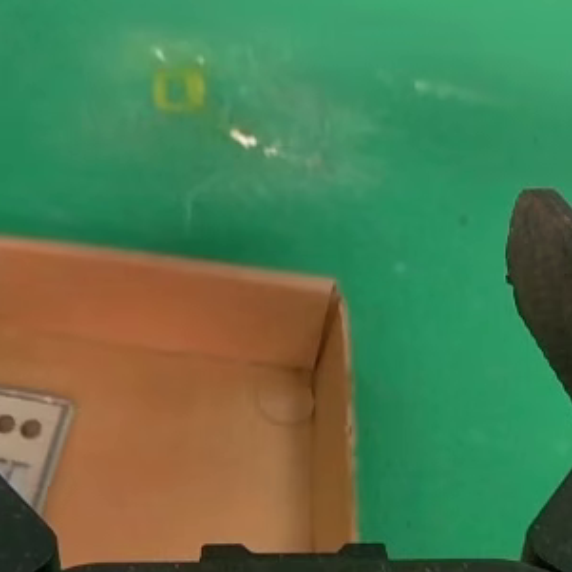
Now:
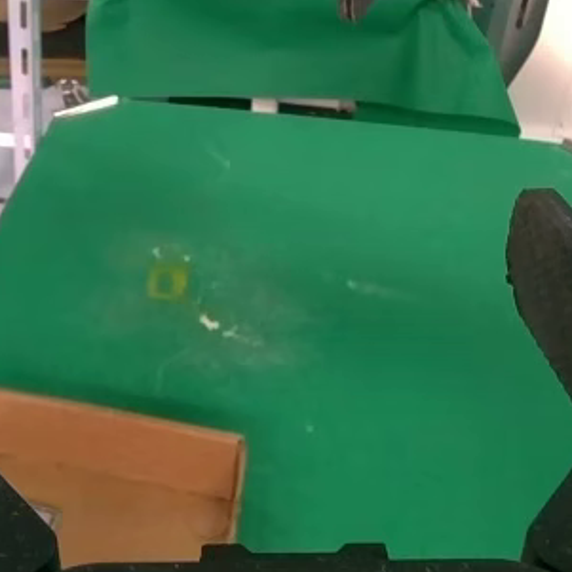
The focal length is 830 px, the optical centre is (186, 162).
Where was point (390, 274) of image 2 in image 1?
[464, 72]
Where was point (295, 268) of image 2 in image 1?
[343, 69]
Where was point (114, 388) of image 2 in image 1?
[128, 229]
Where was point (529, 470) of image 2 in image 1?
out of view
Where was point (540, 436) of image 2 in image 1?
out of view
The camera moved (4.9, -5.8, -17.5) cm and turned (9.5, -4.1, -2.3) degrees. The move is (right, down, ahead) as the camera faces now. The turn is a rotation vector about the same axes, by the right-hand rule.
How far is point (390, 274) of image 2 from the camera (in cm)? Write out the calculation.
Match in image 1: (464, 72)
Lens distortion: small
Corrected for the turn = (464, 72) rotated by (-9.5, 4.1, 2.3) degrees = (532, 222)
Disparity in x = 532 − 390 = 142 px
Pixels from centre = 532 − 186 = 346 px
Depth = (focal length × move right − pixels from centre × move ahead) / disparity = (830 × 4.9 − 346 × (-17.5)) / 142 = (4067 − (-6055)) / 142 = 10122 / 142 = 71.3 cm
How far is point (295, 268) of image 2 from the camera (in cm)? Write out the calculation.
Match in image 1: (343, 69)
Lens distortion: small
Corrected for the turn = (343, 69) rotated by (-9.5, 4.1, 2.3) degrees = (406, 214)
Disparity in x = 406 − 295 = 111 px
Pixels from centre = 406 − 186 = 220 px
Depth = (focal length × move right − pixels from centre × move ahead) / disparity = (830 × 4.9 − 220 × (-17.5)) / 111 = (4067 − (-3850)) / 111 = 7917 / 111 = 71.3 cm
